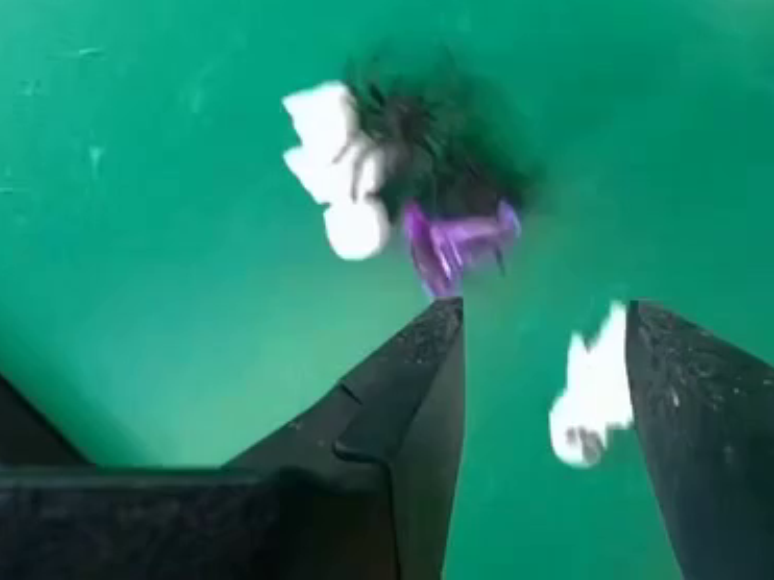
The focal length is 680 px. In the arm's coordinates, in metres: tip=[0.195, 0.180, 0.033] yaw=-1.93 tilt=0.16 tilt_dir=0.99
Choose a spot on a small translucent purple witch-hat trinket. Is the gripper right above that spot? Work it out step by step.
Small translucent purple witch-hat trinket: pixel (449, 243)
Where the gripper would land: (561, 245)
Offset right in the picture ~ -0.023 m
Offset up in the picture ~ 0.002 m
Picture right, in the arm's axes = (cos(yaw), sin(yaw)) = (cos(-1.93), sin(-1.93)) = (-0.352, -0.936)
Picture up, in the arm's axes = (-sin(yaw), cos(yaw)) = (0.936, -0.352)
Move = offset right * picture right + offset up * picture up = -0.023 * (-0.352, -0.936) + 0.002 * (0.936, -0.352) = (0.010, 0.021) m
New position = tip + move = (0.195, 0.180) + (0.010, 0.021) = (0.205, 0.201) m
Distance to move = sqrt(0.010**2 + 0.021**2) = 0.023 m
Lined up (within 0.02 m)? 0.023 >= 0.02, so no
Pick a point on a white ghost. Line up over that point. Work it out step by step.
White ghost: pixel (593, 405)
Where the gripper would land: (561, 245)
Offset right in the picture ~ 0.009 m
Offset up in the picture ~ -0.040 m
Picture right, in the arm's axes = (cos(yaw), sin(yaw)) = (cos(-1.93), sin(-1.93)) = (-0.352, -0.936)
Picture up, in the arm's axes = (-sin(yaw), cos(yaw)) = (0.936, -0.352)
Move = offset right * picture right + offset up * picture up = 0.009 * (-0.352, -0.936) + (-0.040) * (0.936, -0.352) = (-0.041, 0.006) m
New position = tip + move = (0.195, 0.180) + (-0.041, 0.006) = (0.154, 0.186) m
Distance to move = sqrt((-0.041)**2 + 0.006**2) = 0.041 m
Lined up before moving (within 0.02 m)? 0.041 >= 0.02, so no
